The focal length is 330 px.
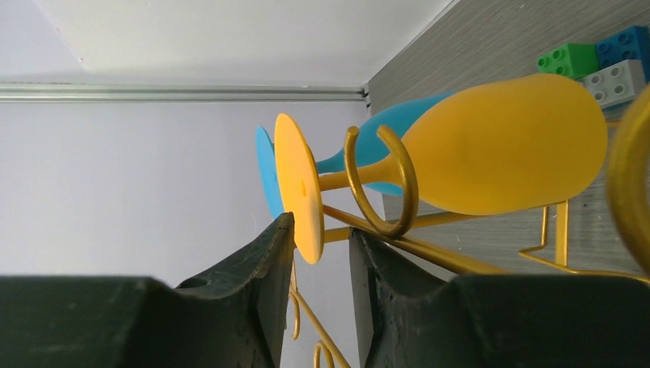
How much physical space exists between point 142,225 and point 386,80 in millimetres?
612

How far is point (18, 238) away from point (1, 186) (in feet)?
0.34

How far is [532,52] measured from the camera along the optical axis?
0.40 meters

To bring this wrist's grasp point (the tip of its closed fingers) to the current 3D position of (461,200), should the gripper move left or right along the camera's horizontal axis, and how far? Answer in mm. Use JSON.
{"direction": "right", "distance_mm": 69}

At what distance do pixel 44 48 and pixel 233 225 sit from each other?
45.8 cm

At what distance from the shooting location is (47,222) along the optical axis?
636 mm

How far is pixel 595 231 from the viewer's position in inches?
13.88

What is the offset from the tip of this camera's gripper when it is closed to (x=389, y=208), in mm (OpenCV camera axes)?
(149, 39, 617)

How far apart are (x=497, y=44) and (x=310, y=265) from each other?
589mm

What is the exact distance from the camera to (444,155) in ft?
0.50

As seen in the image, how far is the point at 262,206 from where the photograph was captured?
77.9 cm

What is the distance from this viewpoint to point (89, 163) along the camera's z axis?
26.45 inches

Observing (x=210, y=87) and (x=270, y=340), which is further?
(x=210, y=87)

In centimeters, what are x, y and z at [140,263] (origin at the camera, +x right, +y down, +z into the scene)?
(-38.5, 16.2, 68.0)

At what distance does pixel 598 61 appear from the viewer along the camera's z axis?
1.047ft

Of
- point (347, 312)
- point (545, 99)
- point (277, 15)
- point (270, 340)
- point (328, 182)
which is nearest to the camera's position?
point (270, 340)

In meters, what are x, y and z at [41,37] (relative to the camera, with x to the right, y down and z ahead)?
(-0.447, -0.232, 0.514)

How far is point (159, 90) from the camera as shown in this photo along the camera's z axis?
0.71 metres

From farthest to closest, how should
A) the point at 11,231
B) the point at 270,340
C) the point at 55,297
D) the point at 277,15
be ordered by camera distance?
the point at 11,231, the point at 277,15, the point at 270,340, the point at 55,297

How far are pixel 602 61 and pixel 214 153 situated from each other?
0.69 meters

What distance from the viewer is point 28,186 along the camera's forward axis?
2.078 ft

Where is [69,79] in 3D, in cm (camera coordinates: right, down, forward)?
(-50.7, -20.8, 64.5)

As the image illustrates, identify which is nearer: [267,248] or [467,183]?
[267,248]

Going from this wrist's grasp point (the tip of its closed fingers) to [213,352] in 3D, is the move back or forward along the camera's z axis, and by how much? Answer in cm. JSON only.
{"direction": "back", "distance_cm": 9.7}

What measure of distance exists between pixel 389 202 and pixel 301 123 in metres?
0.29

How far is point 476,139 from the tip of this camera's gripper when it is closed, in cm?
8.3

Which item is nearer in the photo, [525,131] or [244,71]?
[525,131]
